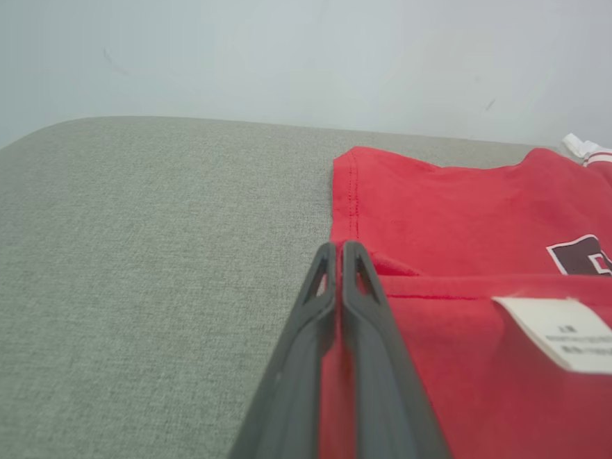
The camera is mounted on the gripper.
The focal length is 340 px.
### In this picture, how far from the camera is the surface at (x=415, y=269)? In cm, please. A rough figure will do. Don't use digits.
Nineteen centimetres.

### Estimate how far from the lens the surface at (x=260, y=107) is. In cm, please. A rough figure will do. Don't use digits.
Fifty-seven centimetres.

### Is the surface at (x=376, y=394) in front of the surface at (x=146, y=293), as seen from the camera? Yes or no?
Yes.

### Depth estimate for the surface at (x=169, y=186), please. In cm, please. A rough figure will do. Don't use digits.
Twenty-seven centimetres.

